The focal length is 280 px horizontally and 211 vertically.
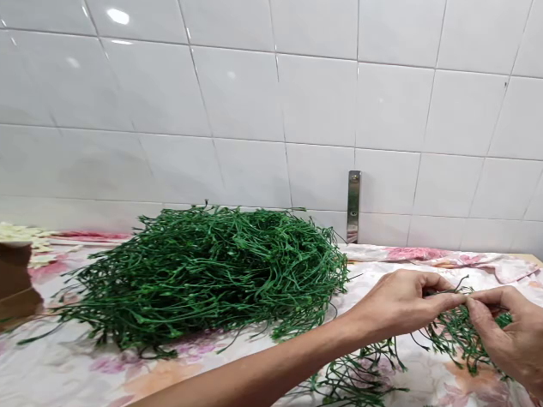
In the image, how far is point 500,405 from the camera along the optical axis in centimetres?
20.0

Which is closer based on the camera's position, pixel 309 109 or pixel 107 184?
pixel 309 109

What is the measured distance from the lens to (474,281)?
1.447ft

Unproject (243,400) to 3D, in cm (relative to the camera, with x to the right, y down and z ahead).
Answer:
(-2.6, 20.8, 22.5)

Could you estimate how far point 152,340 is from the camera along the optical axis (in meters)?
0.45

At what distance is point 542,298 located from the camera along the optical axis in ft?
1.14

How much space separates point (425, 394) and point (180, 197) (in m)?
0.73

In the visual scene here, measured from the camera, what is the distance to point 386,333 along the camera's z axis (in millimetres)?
206

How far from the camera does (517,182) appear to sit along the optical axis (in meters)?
0.51

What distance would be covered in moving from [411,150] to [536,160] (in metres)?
0.29

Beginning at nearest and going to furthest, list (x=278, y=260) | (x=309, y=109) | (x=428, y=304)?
1. (x=428, y=304)
2. (x=278, y=260)
3. (x=309, y=109)

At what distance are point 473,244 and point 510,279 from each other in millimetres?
193

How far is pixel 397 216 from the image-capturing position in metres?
0.64

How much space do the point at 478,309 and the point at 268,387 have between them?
21.7 centimetres

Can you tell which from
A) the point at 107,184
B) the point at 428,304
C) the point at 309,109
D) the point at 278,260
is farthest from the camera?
the point at 107,184

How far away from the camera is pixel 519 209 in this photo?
1.730 feet

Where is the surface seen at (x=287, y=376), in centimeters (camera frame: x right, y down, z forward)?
(0.7, 19.1, 22.4)

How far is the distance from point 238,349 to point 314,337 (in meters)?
0.23

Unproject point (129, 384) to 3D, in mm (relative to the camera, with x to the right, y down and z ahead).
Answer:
(-162, 288, 393)

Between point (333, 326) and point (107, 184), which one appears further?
point (107, 184)

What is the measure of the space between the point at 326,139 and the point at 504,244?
57.9 cm

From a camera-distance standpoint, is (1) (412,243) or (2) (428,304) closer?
(2) (428,304)

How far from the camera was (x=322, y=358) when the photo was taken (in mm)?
218
